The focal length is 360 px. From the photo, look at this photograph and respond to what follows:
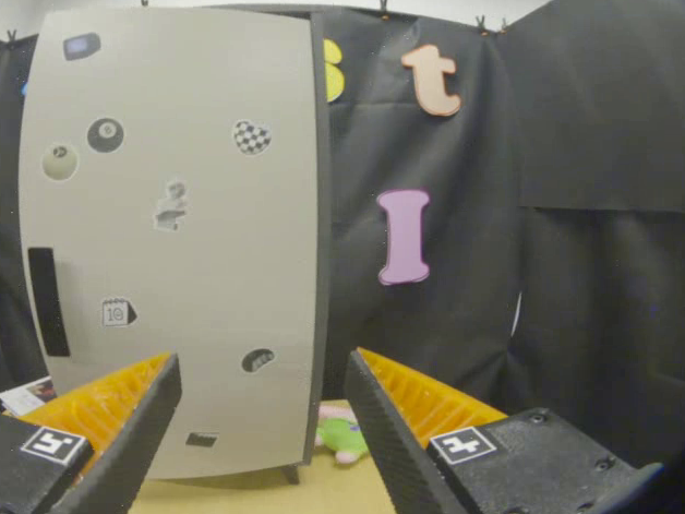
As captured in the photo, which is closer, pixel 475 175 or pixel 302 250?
pixel 302 250

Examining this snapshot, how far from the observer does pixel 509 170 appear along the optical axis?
962 millimetres

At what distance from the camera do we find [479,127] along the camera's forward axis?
93.1 cm

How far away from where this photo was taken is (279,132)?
311mm

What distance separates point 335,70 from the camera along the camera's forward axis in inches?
33.54

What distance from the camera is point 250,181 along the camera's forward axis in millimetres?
307

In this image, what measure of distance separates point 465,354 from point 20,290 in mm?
1398

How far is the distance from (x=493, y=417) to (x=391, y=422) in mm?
36

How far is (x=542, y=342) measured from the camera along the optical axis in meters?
0.949

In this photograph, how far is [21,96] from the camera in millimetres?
659

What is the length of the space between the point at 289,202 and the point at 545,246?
904 millimetres

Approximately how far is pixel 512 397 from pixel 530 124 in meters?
0.969

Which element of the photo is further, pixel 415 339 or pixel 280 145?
pixel 415 339

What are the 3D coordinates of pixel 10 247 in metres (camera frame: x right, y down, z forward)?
(-0.981, -0.009, 0.731)

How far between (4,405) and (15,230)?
23.95 inches

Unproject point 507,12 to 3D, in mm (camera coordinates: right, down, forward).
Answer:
(711, -985, 919)

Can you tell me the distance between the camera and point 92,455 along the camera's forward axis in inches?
2.65

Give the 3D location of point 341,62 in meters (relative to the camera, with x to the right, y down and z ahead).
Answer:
(0.029, -0.603, 0.851)

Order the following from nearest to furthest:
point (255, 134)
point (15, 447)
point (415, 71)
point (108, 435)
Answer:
point (15, 447) → point (108, 435) → point (255, 134) → point (415, 71)

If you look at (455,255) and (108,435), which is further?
(455,255)

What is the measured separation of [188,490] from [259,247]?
24.29 inches

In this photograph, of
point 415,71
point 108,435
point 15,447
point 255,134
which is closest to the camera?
point 15,447

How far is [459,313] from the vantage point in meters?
1.010
